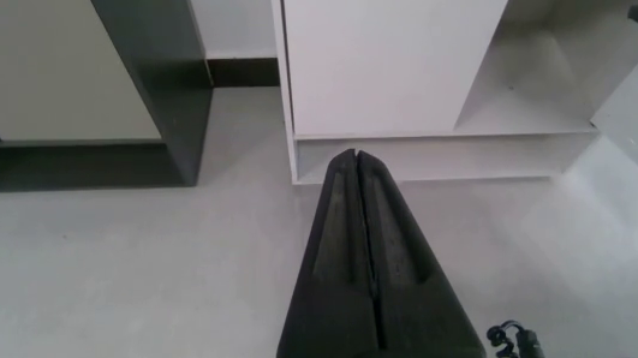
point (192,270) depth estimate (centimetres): 64.0
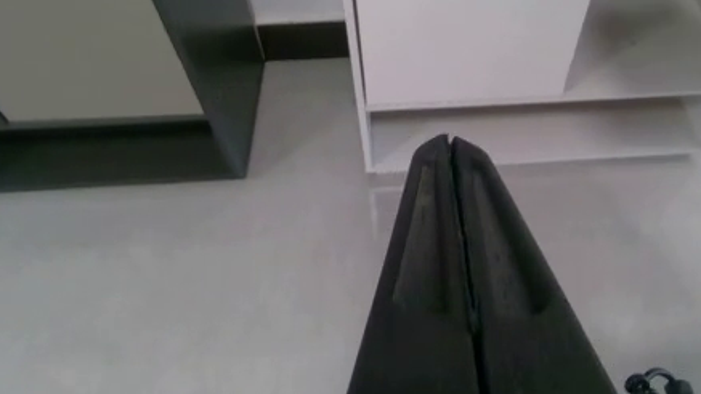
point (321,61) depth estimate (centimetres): 91.0
